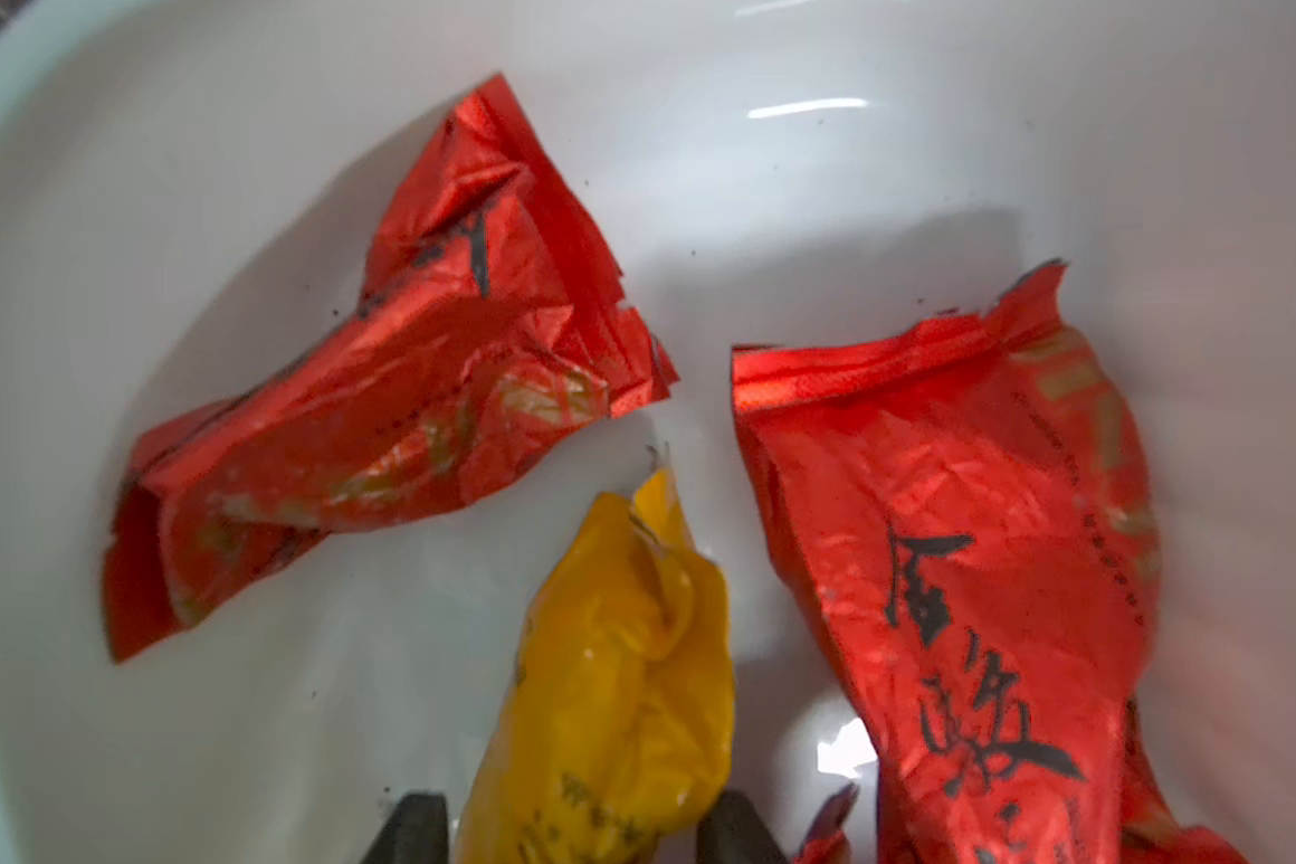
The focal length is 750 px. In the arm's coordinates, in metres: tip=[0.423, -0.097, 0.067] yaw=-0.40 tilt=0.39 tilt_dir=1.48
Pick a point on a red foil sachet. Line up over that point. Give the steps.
Red foil sachet: at (493, 348)
Where the gripper would land: (569, 823)
Error right in the image ≈ -0.015 m
Error up in the image ≈ 0.056 m
Image right, in the arm's axes = (cos(yaw), sin(yaw)) = (cos(-0.40), sin(-0.40)) = (0.921, -0.389)
Image up, in the arm's axes = (-sin(yaw), cos(yaw)) = (0.389, 0.921)
Move = error right × image right + error up × image up = -0.015 × (0.921, -0.389) + 0.056 × (0.389, 0.921) = (0.008, 0.057) m
New position = tip + move = (0.423, -0.097) + (0.008, 0.057) = (0.431, -0.040) m
Length of the move = √(0.008² + 0.057²) = 0.058 m
Already lined up (within 0.02 m)? 0.058 ≥ 0.02, so no
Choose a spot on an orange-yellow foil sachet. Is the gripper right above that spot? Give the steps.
Orange-yellow foil sachet: at (604, 767)
Where the gripper would land: (569, 823)
Error right in the image ≈ 0.005 m
Error up in the image ≈ 0.012 m
Image right, in the arm's axes = (cos(yaw), sin(yaw)) = (cos(-0.40), sin(-0.40)) = (0.921, -0.389)
Image up, in the arm's axes = (-sin(yaw), cos(yaw)) = (0.389, 0.921)
Move = error right × image right + error up × image up = 0.005 × (0.921, -0.389) + 0.012 × (0.389, 0.921) = (0.009, 0.009) m
New position = tip + move = (0.423, -0.097) + (0.009, 0.009) = (0.432, -0.088) m
Length of the move = √(0.009² + 0.009²) = 0.013 m
Lined up (within 0.02 m)? 0.013 < 0.02, so yes
